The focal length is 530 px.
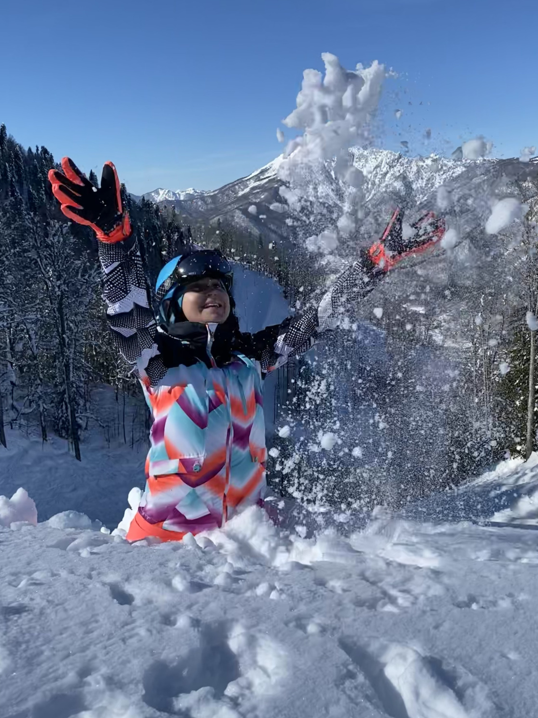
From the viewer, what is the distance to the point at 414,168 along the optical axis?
1167 centimetres

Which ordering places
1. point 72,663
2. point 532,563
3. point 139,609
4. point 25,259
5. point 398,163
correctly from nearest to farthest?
point 72,663, point 139,609, point 532,563, point 398,163, point 25,259

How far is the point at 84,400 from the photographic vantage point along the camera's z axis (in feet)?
87.2

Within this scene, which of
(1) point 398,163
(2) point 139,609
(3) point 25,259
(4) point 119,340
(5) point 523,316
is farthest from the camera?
(3) point 25,259

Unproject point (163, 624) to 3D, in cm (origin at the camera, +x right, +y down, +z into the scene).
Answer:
(-37, 93, 183)

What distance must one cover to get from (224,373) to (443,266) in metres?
18.6

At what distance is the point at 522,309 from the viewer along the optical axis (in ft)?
53.4

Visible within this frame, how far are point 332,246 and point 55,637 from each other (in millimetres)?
24032

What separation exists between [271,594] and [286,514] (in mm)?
1634

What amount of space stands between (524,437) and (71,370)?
18.2 m

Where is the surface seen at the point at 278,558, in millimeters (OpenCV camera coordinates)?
(48, 1023, 2686)

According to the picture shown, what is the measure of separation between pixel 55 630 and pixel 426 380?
22652mm

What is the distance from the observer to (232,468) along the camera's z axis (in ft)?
11.9

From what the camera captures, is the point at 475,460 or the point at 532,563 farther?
the point at 475,460

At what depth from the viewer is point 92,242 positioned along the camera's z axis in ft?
163

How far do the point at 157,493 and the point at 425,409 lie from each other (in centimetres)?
1867

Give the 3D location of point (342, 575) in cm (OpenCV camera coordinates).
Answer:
(32, 95, 230)

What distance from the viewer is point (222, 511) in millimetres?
3510

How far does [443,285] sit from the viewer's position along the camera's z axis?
70.4 ft

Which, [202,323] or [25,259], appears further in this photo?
[25,259]

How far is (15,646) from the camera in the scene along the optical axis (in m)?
1.66

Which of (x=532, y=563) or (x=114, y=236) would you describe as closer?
(x=532, y=563)

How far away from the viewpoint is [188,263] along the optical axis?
355 centimetres
